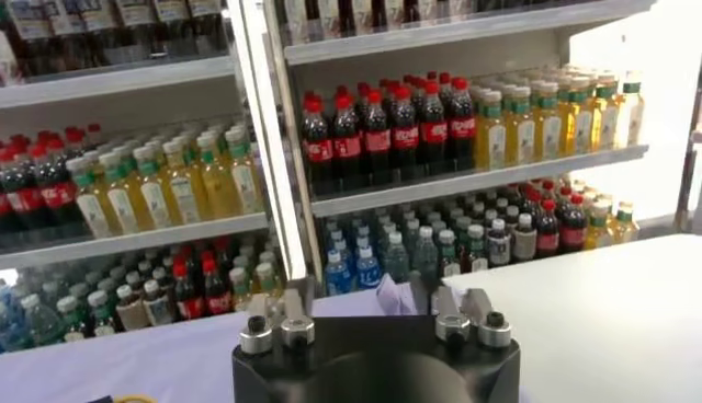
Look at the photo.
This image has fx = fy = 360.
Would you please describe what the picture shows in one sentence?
A dark gripper with metal fittings is positioned in front of pale surfaces and shelves filled with rows of bottled beverages, including dark drinks with red caps and yellow drinks with pale caps.
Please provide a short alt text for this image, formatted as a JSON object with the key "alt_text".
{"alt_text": "Shelves stocked with rows of bottled drinks, seen from behind a dark gripper"}
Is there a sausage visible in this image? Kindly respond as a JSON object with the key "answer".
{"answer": "no"}
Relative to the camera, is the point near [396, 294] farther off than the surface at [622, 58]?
nope
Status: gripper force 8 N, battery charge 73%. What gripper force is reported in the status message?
8 N
